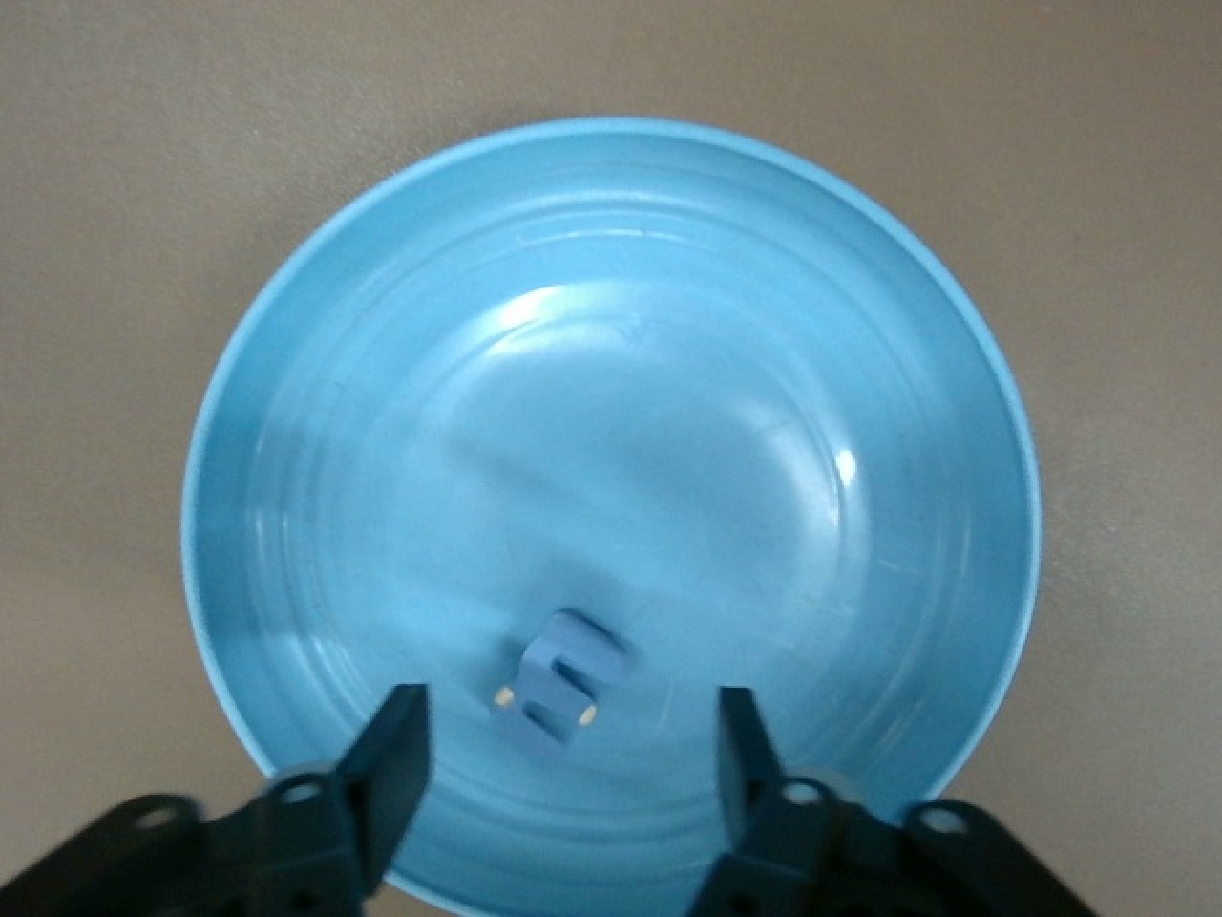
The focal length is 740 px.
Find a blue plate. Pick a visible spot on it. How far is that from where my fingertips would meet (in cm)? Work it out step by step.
Where the fingertips would meet: pixel (570, 746), depth: about 16.4 cm
Blue plate: pixel (631, 373), depth: about 18.6 cm
Ahead = object depth - fingertip depth = 18.6 - 16.4 = 2.2 cm
Right of the fingertips: about 1.4 cm
Down from the fingertips: about -8.6 cm
Total distance = sqrt(ahead^2 + right^2 + down^2) = sqrt(2.2^2 + 1.4^2 + (-8.6)^2) = 9.0 cm
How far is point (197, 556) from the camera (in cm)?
16.8
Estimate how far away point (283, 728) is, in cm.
18.3
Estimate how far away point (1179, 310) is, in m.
0.190
